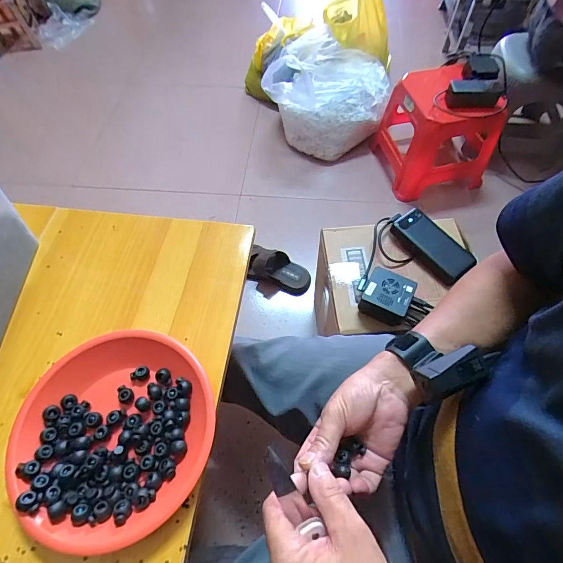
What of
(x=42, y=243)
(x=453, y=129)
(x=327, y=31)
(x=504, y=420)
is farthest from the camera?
(x=327, y=31)

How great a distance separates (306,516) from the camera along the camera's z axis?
29.9 cm

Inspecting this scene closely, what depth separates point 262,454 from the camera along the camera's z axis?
0.808 metres

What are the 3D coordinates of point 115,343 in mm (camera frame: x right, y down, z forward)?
(-186, 68, 401)

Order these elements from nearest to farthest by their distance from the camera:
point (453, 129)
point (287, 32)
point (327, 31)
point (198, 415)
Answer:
point (198, 415)
point (453, 129)
point (327, 31)
point (287, 32)

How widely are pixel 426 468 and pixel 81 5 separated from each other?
1905 mm

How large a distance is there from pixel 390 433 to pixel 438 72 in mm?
958

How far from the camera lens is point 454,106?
2.772ft

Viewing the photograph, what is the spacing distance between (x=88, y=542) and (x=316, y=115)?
3.504ft

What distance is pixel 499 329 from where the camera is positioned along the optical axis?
1.221ft

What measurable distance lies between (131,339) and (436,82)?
39.62 inches

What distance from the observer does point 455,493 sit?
0.318m

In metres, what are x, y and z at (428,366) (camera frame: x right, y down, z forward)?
(0.140, 0.080, 0.340)

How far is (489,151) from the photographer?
102.7cm

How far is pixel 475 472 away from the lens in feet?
0.977

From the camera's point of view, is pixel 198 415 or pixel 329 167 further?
pixel 329 167

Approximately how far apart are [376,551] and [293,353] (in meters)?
0.331

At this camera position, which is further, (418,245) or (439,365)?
(418,245)

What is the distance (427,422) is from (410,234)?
14.49 inches

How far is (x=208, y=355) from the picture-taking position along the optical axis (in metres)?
0.414

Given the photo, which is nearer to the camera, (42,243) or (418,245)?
(42,243)

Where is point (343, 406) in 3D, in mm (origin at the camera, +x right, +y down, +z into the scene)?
(60, 121, 348)

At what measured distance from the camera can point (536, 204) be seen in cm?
33.3
